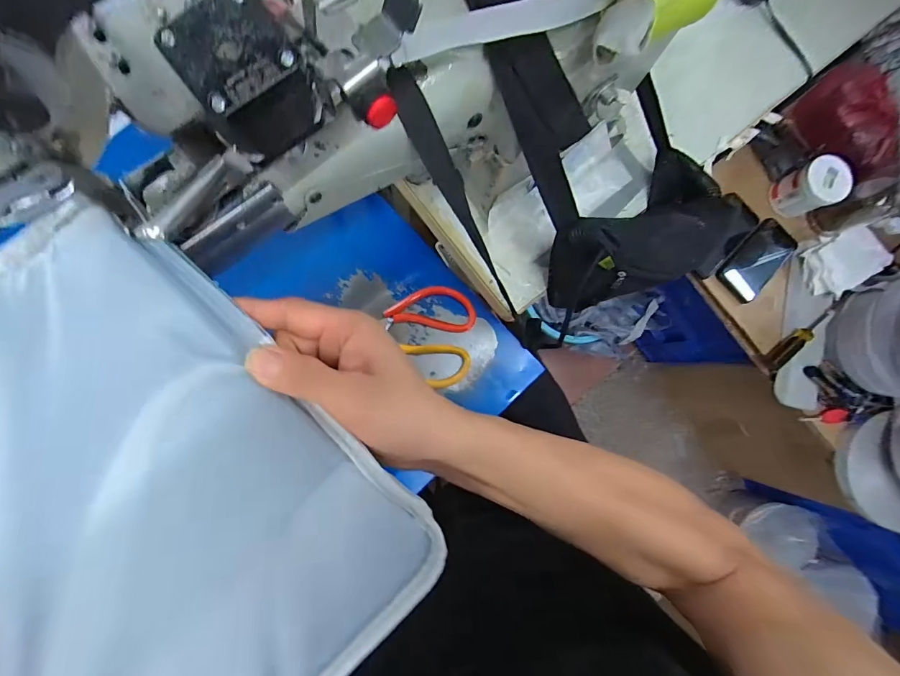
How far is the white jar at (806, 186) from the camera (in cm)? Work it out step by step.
Endpoints: (769, 200), (851, 171)
Physical size ≈ 15.2 cm
Apparent size = √((851 − 769)² + (200 − 171)²) = 87 px
Focal length ≈ 400 px
Distance from the camera = focal length × physical size ÷ apparent size = 400 × 15.2 ÷ 87 = 69.9 cm
